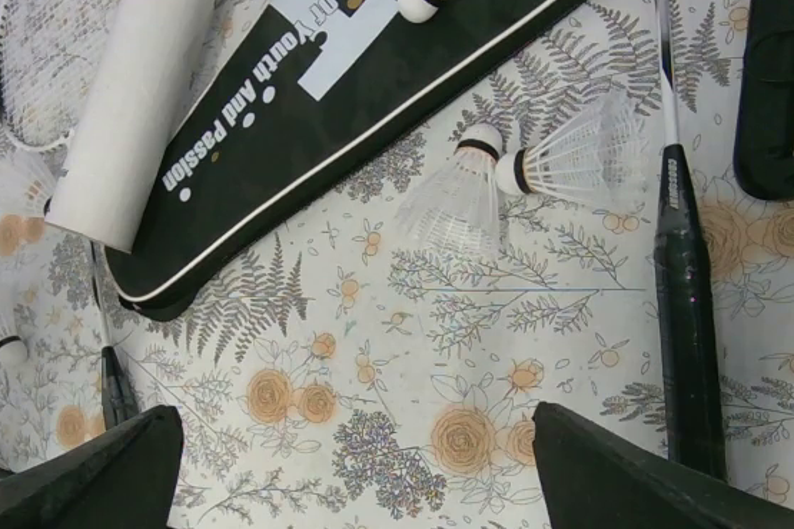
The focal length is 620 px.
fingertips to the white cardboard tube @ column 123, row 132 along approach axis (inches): 13
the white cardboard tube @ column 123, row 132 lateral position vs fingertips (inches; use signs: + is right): -7
